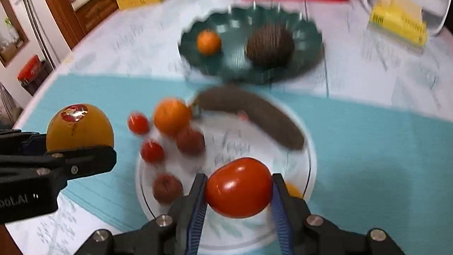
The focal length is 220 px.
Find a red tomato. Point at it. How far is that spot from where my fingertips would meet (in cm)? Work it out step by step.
Where the fingertips would meet: at (240, 182), depth ≈ 12.9 cm
Red tomato: at (239, 187), depth ≈ 10.6 cm
Ahead = object depth − fingertip depth = 10.6 − 12.9 = -2.3 cm
Right of the fingertips ≈ 0.0 cm
Down from the fingertips ≈ -0.4 cm
Distance = √(ahead² + right² + down²) = √((-2.3)² + 0.0² + (-0.4)²) = 2.3 cm
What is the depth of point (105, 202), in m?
0.209
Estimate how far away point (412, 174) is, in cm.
19.0
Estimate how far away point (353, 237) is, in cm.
6.8
